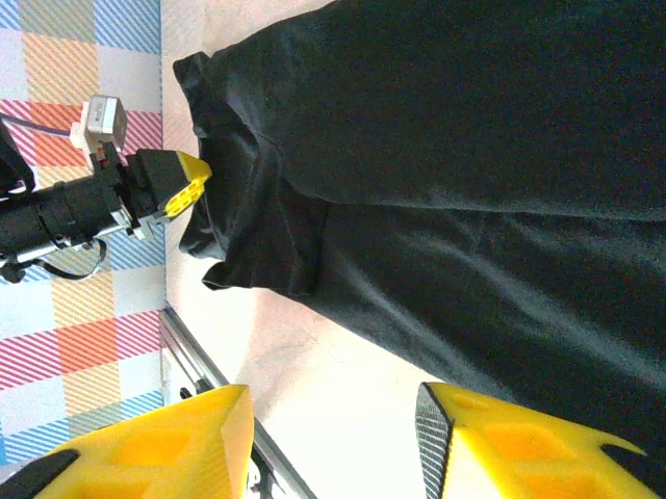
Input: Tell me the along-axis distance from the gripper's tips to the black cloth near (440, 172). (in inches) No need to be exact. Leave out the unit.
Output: 6
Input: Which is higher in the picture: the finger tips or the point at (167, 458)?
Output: The finger tips.
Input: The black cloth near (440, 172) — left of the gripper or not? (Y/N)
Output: N.
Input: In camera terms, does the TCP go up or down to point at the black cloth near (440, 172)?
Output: up
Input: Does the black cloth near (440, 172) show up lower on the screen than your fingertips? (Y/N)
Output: N.
